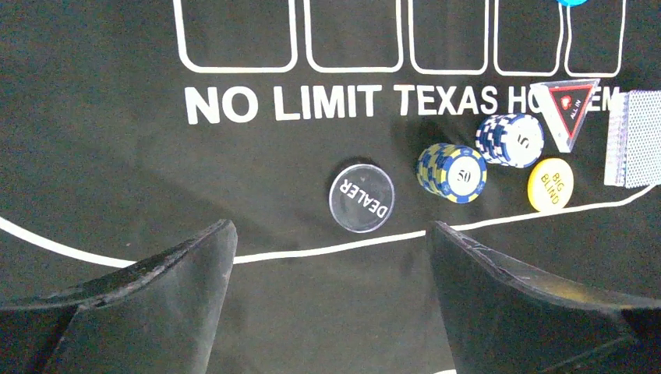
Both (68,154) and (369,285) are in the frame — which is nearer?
(68,154)

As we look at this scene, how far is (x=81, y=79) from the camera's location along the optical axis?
0.186 m

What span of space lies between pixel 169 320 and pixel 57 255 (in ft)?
0.511

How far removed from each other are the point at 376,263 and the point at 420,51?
0.164m

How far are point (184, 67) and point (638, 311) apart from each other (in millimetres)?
223

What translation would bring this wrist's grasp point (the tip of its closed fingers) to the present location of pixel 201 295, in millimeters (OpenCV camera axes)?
(-41, 18, -38)

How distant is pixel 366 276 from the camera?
0.851ft

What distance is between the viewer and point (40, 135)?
7.22 inches

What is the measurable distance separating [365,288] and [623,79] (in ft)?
1.053

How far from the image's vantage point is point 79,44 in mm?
184

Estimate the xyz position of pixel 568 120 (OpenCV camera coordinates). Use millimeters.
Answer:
(208, -60, 293)

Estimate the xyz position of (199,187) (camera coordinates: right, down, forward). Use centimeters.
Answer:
(-8.5, 0.0, 21.3)

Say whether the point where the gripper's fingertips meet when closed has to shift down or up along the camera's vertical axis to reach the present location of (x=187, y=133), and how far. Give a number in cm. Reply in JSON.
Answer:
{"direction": "up", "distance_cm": 5.1}

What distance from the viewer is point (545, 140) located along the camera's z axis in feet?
0.980

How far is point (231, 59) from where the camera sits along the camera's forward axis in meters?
0.209

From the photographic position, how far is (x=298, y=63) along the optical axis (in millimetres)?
223

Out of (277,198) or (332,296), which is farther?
(332,296)

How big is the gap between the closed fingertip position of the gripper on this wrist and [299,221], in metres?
0.090

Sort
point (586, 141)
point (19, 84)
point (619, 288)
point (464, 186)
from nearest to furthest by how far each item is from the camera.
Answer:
point (19, 84) → point (464, 186) → point (586, 141) → point (619, 288)

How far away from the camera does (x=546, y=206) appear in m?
0.304

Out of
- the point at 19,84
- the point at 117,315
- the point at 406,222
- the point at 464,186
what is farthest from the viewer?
the point at 406,222

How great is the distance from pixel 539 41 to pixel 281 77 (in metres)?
0.226

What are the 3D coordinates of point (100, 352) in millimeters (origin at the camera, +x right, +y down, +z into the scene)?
(-45, 32, 64)

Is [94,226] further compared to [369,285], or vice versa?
[369,285]

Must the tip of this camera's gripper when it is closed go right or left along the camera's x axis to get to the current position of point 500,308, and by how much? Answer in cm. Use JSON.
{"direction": "right", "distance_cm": 4.4}

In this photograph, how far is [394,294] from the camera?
27.0 centimetres

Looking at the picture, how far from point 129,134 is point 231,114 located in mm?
60
